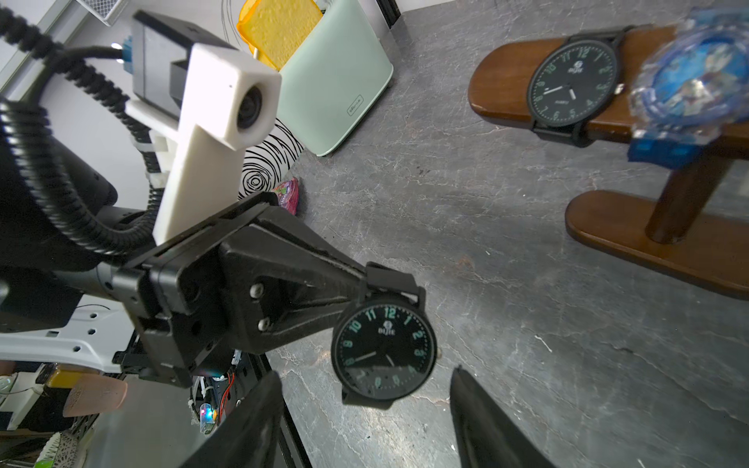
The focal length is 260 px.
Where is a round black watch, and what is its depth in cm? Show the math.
Position in the image: (383, 348)
Opposite edges: (333, 330), (436, 343)
Size in pixels = √((436 - 333)² + (343 - 330)²) = 104 px
Physical size ≈ 3.7 cm
Depth = focal length · physical size / size in pixels = 260 · 3.7 / 104 = 9.2 cm
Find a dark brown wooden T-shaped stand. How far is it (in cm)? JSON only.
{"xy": [654, 231], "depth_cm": 19.3}
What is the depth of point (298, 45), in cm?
42.2
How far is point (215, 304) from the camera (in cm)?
13.0
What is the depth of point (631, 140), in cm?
12.3
